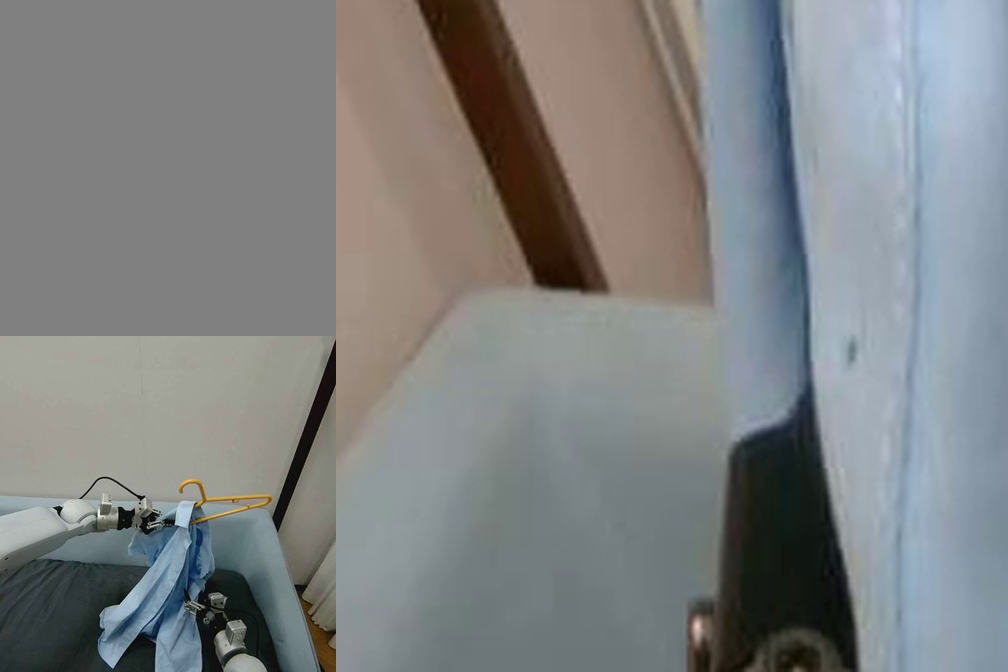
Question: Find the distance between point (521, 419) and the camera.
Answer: 26.7 in

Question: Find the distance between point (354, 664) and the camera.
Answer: 22.3 in

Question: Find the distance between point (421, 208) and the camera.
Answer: 31.3 in

